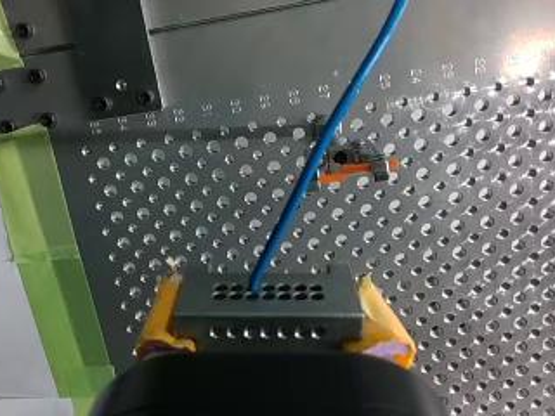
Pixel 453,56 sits 34 cm from the camera.
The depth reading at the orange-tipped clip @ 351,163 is 21 cm.
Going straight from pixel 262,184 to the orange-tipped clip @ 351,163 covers 16 cm.
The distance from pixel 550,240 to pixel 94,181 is 32 cm.
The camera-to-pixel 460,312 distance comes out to 39 cm.
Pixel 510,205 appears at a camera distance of 37 cm.
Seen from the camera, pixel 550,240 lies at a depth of 37 cm.
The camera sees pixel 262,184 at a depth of 37 cm.
